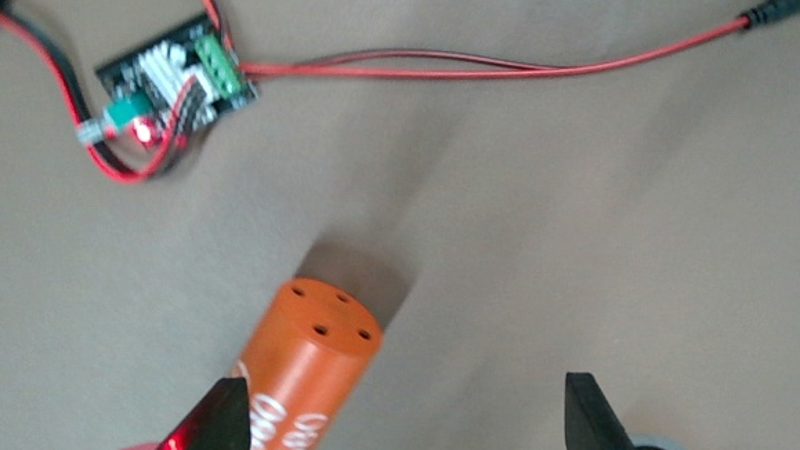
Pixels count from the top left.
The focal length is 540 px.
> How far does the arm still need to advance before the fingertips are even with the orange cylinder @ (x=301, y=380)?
2.6 centimetres
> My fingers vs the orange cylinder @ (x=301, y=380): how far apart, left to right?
4.0 centimetres left
